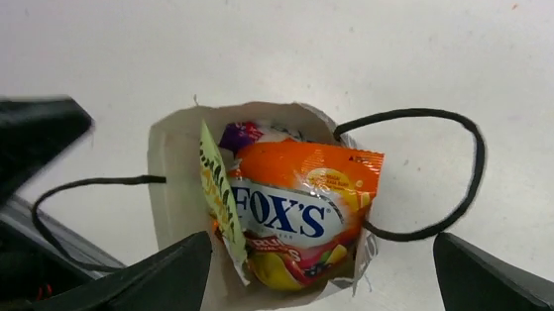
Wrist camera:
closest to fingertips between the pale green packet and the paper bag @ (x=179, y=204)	the pale green packet
